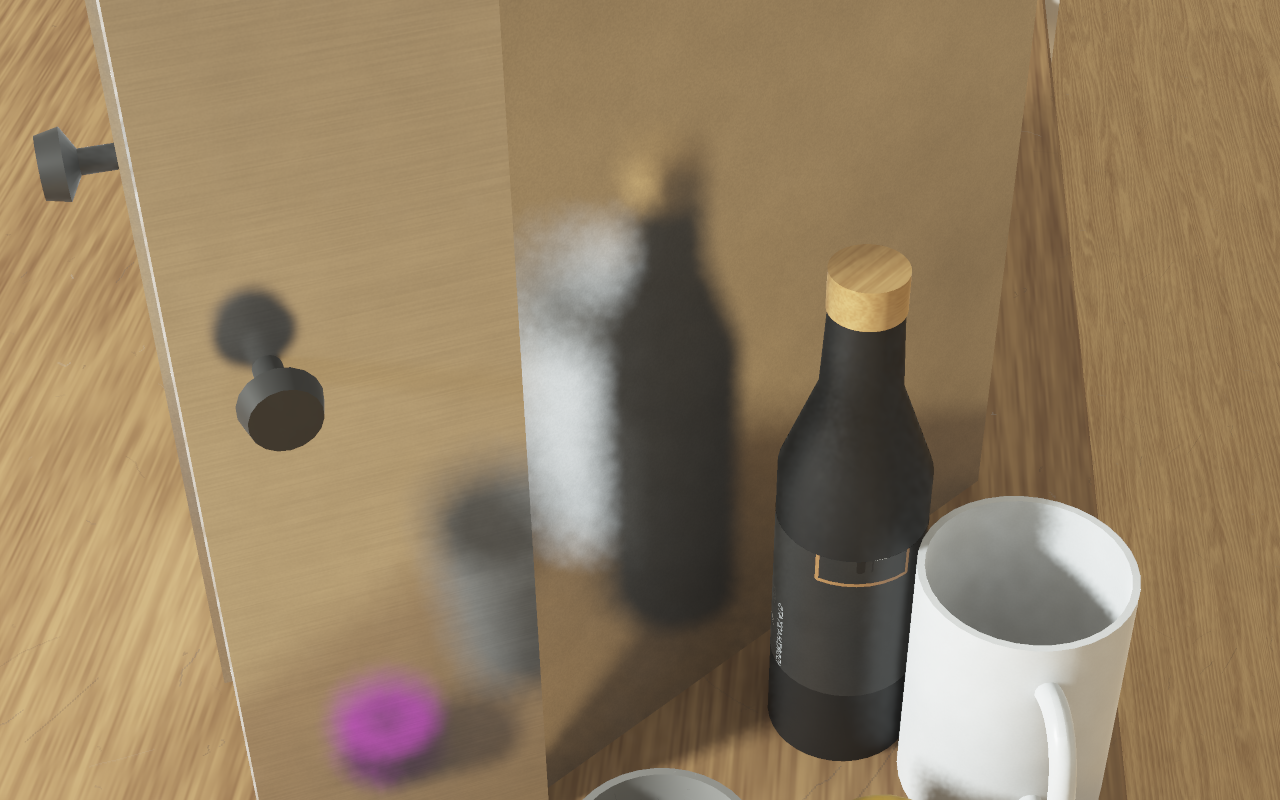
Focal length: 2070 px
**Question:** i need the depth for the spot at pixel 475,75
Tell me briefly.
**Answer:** I'd estimate 62.1 cm.

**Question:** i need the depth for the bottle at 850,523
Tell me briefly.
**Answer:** I'd estimate 77.6 cm.

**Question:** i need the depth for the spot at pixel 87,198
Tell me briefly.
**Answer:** I'd estimate 119.0 cm.

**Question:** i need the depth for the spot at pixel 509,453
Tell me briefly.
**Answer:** I'd estimate 71.8 cm.

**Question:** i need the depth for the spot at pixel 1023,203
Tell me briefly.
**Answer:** I'd estimate 117.5 cm.

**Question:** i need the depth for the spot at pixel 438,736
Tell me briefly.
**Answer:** I'd estimate 79.4 cm.

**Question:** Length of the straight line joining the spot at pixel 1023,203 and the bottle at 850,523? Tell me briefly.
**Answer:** I get 45.1 cm.

